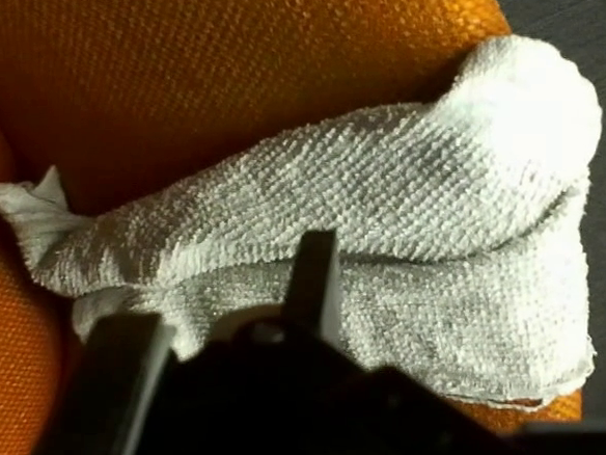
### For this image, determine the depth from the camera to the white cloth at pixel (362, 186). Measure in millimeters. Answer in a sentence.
The range from the camera to the white cloth at pixel (362, 186) is 316 mm.

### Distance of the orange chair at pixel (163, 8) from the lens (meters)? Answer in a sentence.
The orange chair at pixel (163, 8) sits 0.331 m from the camera.

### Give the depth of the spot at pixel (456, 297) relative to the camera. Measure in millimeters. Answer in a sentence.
Relative to the camera, the spot at pixel (456, 297) sits at a depth of 330 mm.

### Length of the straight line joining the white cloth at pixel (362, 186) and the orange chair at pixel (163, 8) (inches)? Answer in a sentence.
The vector from the white cloth at pixel (362, 186) to the orange chair at pixel (163, 8) has a length of 4.5 in.

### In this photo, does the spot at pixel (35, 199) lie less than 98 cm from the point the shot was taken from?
Yes

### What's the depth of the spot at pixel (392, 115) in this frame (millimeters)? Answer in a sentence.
The distance from the camera to the spot at pixel (392, 115) is 289 mm.

